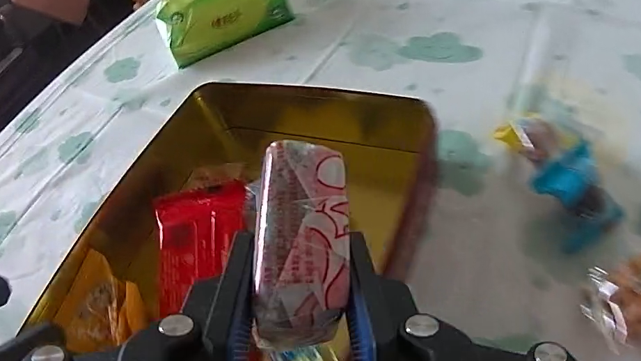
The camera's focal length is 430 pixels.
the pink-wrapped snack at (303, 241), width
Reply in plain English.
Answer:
0.9 inches wide.
